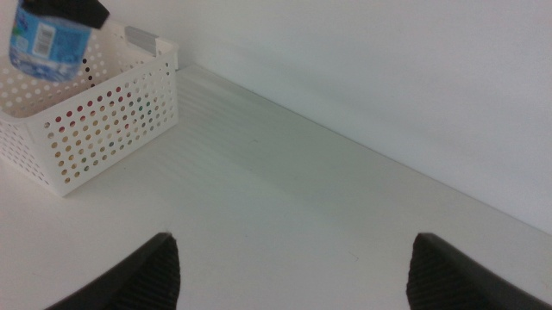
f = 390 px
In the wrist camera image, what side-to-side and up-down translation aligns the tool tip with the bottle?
Left 21.8 cm; up 5.0 cm
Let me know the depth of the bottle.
36.5 cm
